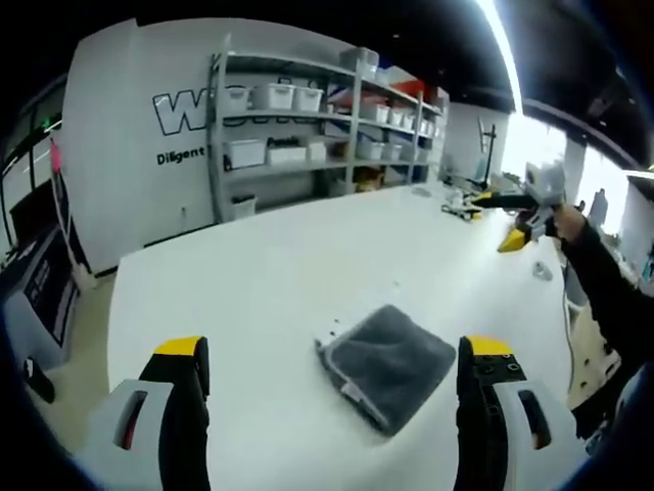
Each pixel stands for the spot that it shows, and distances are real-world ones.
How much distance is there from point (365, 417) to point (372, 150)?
3052 millimetres

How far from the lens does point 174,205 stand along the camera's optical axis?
1.861 meters

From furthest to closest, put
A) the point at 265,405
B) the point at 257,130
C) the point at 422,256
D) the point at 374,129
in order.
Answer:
the point at 374,129
the point at 257,130
the point at 422,256
the point at 265,405

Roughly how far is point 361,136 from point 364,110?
66.9 cm

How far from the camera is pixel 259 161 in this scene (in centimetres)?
200.8

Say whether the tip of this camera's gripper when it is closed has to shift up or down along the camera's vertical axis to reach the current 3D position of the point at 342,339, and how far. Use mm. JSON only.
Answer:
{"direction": "down", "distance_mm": 99}

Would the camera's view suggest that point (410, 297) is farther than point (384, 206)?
No

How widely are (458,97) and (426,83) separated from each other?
1.238 metres

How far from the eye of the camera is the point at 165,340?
1.004 feet

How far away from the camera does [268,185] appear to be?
252.8 centimetres

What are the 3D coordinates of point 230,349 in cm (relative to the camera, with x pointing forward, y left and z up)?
(32.9, 18.2, -18.9)

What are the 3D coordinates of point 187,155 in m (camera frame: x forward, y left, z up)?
(1.747, 1.483, 0.914)

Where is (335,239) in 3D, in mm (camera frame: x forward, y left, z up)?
(708, -15, 15)

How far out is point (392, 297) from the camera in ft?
1.598

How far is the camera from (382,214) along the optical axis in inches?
36.93

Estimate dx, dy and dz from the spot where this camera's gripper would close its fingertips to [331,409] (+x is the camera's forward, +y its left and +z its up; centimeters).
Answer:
(13.2, -0.4, -19.7)

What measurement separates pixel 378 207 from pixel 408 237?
306 millimetres

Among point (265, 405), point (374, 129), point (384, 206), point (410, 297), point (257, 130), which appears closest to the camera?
point (265, 405)

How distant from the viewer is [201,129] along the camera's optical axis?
171.9 cm

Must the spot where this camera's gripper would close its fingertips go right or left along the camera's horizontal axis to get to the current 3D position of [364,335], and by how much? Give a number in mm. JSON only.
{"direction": "right", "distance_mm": 56}

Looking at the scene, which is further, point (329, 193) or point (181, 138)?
point (329, 193)

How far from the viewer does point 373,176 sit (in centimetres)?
295.7

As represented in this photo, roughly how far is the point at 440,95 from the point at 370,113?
9.332 ft

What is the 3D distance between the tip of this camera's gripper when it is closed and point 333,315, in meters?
0.320

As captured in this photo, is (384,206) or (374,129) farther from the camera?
(374,129)

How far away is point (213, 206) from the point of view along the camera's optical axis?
2.193 meters

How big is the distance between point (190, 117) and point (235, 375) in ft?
7.714
